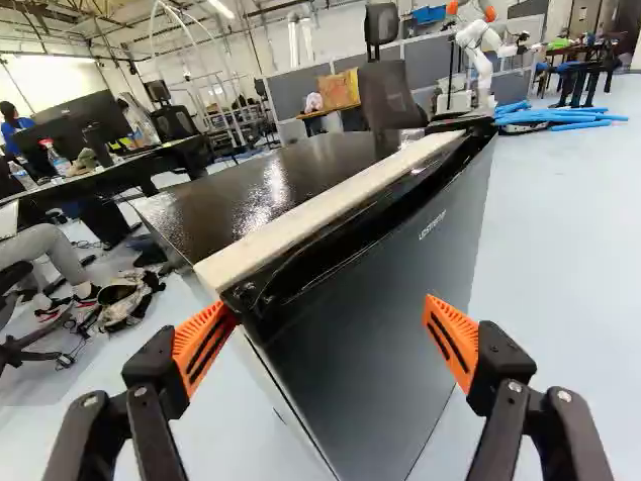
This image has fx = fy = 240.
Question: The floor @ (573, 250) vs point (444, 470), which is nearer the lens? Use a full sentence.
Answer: In the comparison between the floor @ (573, 250) and point (444, 470), the closer to the camera is point (444, 470).

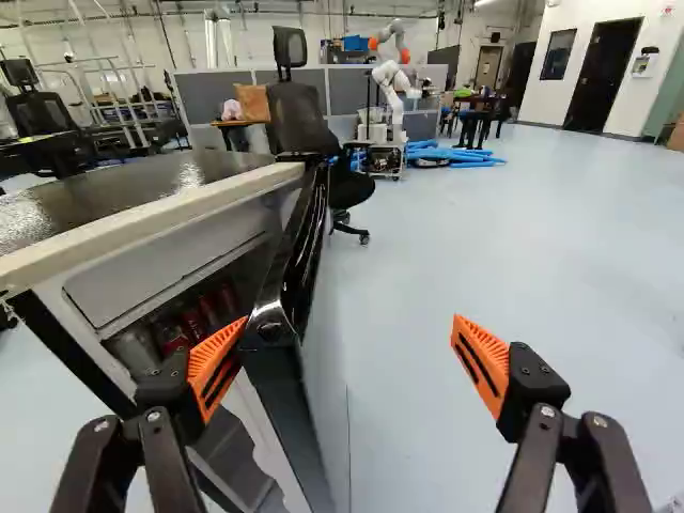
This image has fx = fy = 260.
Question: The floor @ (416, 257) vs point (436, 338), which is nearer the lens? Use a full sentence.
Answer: In the comparison between the floor @ (416, 257) and point (436, 338), the closer to the camera is point (436, 338).

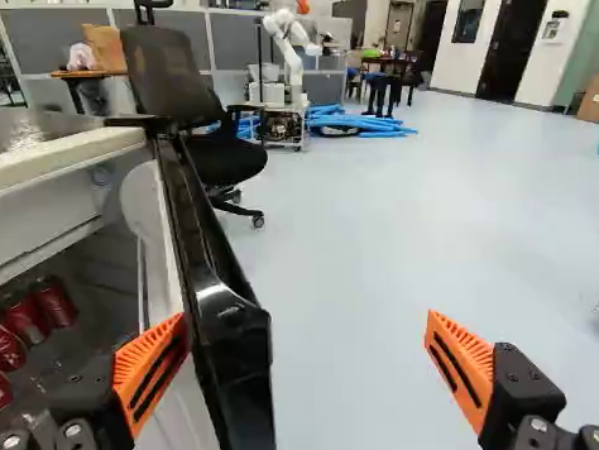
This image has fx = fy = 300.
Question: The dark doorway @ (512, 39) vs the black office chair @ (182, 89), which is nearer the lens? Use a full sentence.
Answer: In the comparison between the dark doorway @ (512, 39) and the black office chair @ (182, 89), the closer to the camera is the black office chair.

